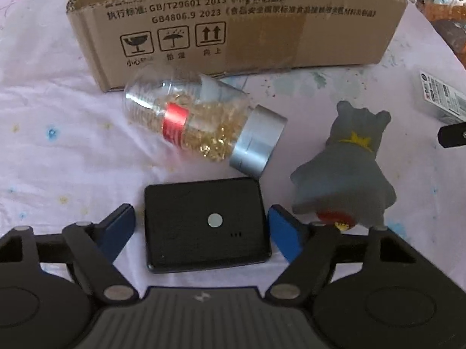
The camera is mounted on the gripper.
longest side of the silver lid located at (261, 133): 3.6 cm.
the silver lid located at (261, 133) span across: 1.8 cm.
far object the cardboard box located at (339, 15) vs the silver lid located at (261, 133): The cardboard box.
